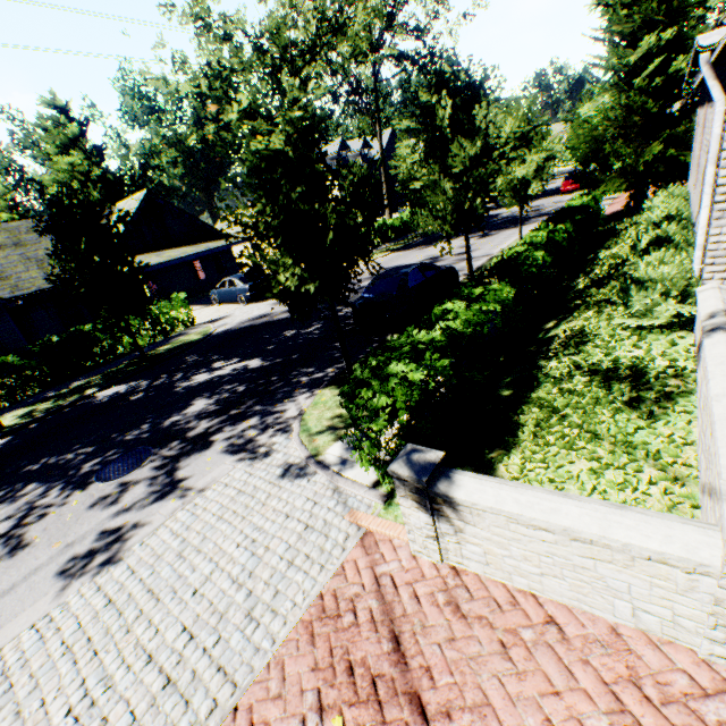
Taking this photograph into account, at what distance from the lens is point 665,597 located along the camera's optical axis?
265 centimetres

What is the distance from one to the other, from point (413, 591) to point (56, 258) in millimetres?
14951

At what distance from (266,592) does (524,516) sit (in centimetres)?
327

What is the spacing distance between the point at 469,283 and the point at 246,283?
1578cm

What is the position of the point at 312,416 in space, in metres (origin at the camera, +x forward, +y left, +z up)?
(7.81, 1.09, -1.16)

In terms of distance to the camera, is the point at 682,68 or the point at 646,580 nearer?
the point at 646,580

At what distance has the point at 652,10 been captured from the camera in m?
13.9

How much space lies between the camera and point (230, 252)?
3106cm

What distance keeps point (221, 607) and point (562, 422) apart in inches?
201

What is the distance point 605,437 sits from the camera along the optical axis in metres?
4.81

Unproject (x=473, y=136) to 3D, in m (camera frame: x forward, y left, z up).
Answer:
(11.89, -3.62, 7.41)

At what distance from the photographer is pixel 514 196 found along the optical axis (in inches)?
747

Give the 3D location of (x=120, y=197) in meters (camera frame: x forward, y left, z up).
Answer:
(52.38, 34.94, 23.81)

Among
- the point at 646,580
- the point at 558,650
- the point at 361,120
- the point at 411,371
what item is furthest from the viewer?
the point at 361,120

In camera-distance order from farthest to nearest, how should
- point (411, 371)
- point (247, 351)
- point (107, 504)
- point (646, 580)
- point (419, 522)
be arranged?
point (247, 351) > point (107, 504) > point (411, 371) > point (419, 522) > point (646, 580)

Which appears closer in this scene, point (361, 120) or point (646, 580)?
point (646, 580)

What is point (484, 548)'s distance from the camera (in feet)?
11.8

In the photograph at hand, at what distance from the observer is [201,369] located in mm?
12633

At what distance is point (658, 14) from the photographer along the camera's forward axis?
548 inches

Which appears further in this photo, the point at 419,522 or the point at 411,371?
the point at 411,371

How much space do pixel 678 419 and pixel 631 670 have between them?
3.15 metres

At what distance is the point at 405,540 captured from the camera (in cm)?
452

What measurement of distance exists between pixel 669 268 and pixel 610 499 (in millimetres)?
4209
